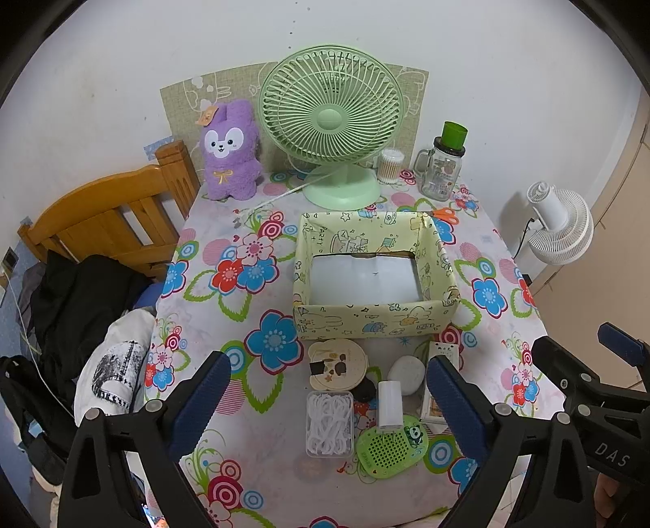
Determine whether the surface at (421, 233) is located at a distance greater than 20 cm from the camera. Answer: yes
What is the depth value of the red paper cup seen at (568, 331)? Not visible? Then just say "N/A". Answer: N/A
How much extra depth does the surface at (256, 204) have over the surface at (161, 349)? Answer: about 18.7 cm
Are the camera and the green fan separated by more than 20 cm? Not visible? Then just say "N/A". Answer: yes
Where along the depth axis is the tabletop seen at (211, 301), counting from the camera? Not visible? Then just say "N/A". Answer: about 38.2 cm
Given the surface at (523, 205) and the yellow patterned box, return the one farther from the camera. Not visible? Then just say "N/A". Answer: the surface at (523, 205)
